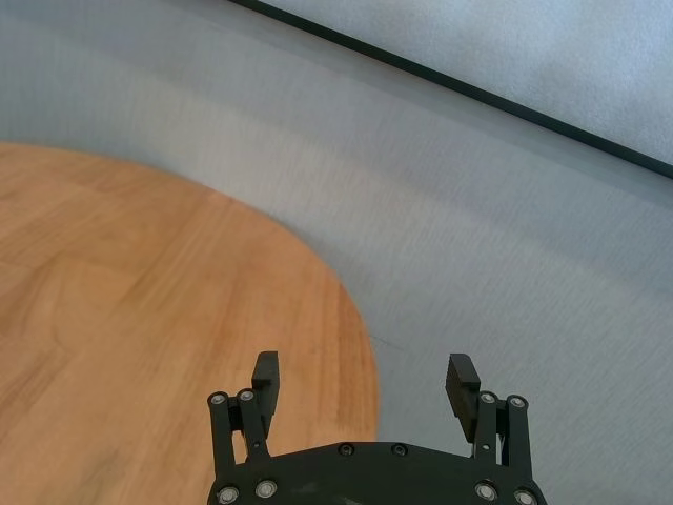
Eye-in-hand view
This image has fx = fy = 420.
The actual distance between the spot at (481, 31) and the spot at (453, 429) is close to 56.1 cm.
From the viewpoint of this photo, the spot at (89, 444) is 24.5 cm away.
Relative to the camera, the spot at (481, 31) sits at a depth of 42.1 cm.
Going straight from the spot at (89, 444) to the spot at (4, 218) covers 27.0 cm.
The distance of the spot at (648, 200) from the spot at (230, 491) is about 52.8 cm.
